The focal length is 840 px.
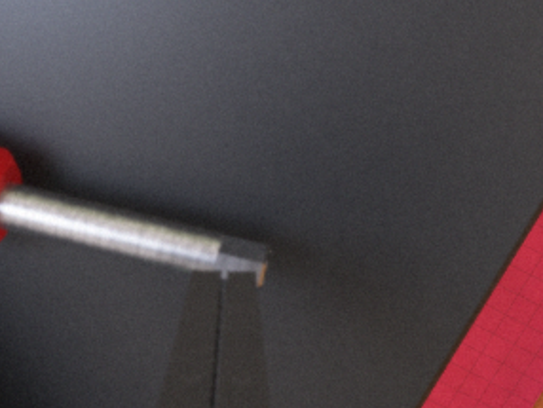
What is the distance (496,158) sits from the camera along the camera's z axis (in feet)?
0.57

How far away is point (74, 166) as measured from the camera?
7.27 inches

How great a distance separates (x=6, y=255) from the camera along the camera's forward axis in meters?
0.19

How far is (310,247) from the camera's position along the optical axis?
0.18m

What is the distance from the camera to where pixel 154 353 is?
195 mm

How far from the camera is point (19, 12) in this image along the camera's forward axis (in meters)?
0.18

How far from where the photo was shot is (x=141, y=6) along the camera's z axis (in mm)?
173

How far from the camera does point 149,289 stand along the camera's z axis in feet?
0.63

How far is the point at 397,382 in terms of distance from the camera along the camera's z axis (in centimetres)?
19.1
